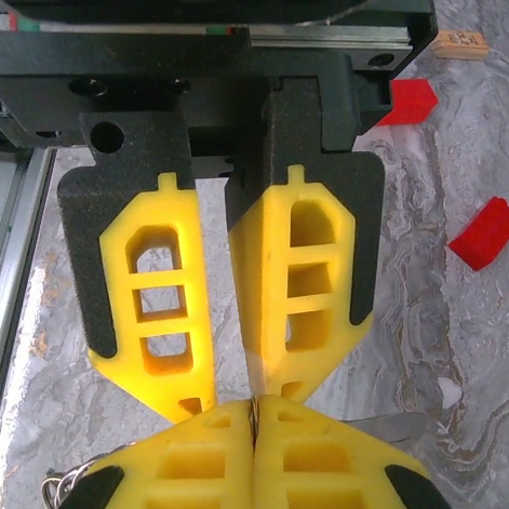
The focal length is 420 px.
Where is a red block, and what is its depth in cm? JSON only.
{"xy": [496, 224], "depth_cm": 34.6}
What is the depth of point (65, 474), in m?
0.230
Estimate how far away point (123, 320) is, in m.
0.087
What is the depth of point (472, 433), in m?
0.288
